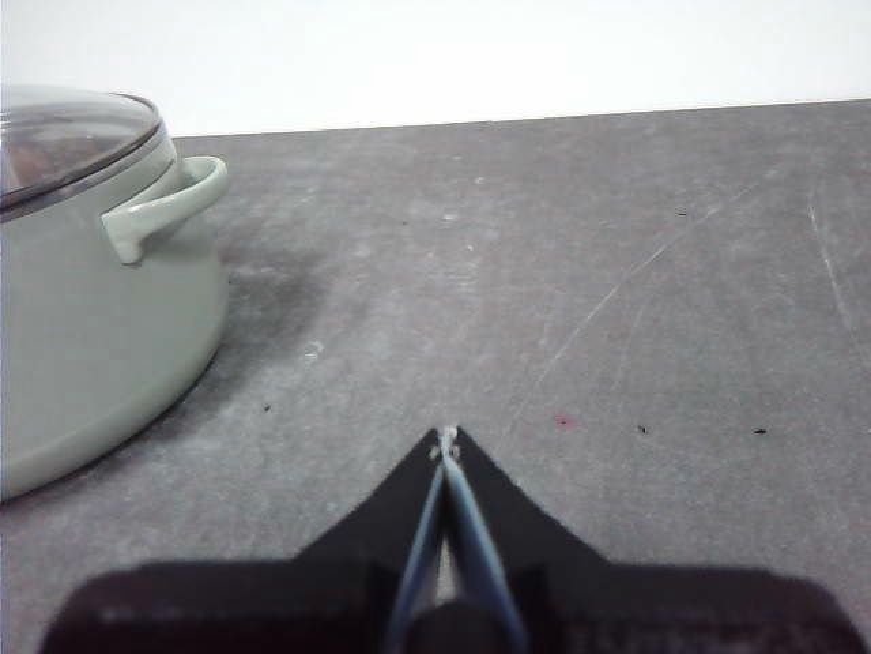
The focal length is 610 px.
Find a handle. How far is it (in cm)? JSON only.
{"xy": [131, 224], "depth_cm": 26.6}
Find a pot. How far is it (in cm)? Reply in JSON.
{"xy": [113, 282], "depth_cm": 27.2}
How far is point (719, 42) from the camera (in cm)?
67.1
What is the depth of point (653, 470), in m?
0.273
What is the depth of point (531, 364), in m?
0.344
